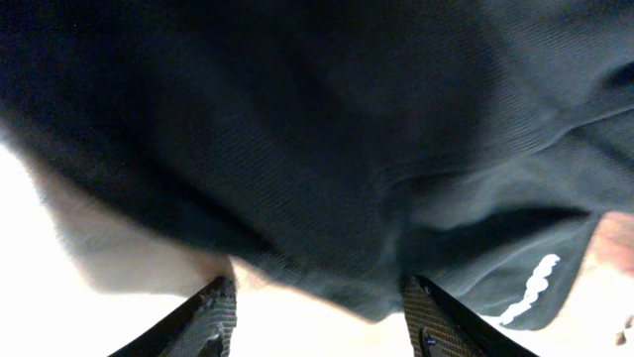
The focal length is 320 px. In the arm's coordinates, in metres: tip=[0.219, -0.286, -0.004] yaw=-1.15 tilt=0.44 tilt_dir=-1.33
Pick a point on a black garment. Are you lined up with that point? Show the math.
Black garment: pixel (367, 143)
Where the gripper would land: (308, 278)
Error right in the picture ≈ 0.020 m
Error up in the picture ≈ 0.040 m
Picture right, in the arm's axes = (cos(yaw), sin(yaw)) = (cos(-1.15), sin(-1.15)) = (0.408, -0.913)
Picture up, in the arm's axes = (-sin(yaw), cos(yaw)) = (0.913, 0.408)
Move = error right * picture right + error up * picture up = 0.020 * (0.408, -0.913) + 0.040 * (0.913, 0.408) = (0.045, -0.002) m
New position = tip + move = (0.219, -0.286) + (0.045, -0.002) = (0.264, -0.288) m
Distance to move = sqrt(0.045^2 + (-0.002)^2) = 0.045 m
Lined up (within 0.02 m)? 0.045 >= 0.02, so no
